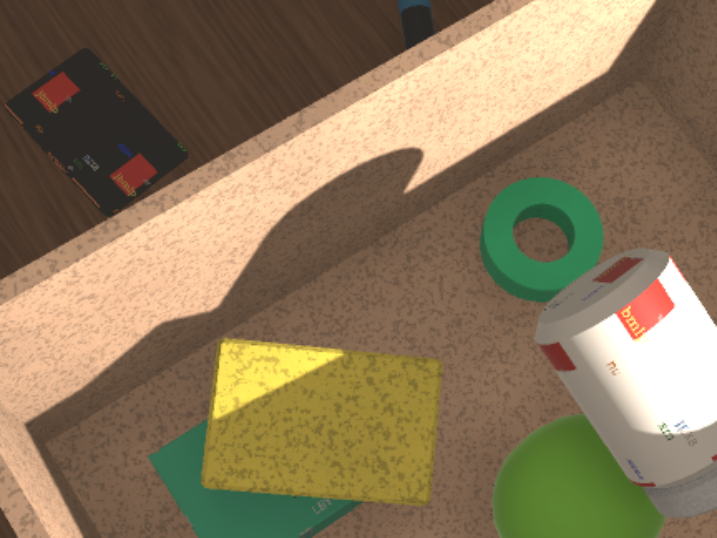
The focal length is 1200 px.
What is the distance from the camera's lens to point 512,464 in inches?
20.73

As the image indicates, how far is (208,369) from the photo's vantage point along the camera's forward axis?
59.7cm

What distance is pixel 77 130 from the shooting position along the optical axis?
25.29 inches

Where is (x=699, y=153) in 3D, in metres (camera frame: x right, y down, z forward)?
(0.185, -0.063, 0.642)

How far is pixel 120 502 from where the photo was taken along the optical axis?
575 millimetres

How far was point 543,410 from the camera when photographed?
0.592 metres

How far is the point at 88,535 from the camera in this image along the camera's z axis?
0.521 meters

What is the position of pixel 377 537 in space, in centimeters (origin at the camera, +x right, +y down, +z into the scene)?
(0.9, 12.6, 57.1)

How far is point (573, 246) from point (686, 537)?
152 millimetres

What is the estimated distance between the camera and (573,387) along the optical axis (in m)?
0.475

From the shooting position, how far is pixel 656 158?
0.641 meters
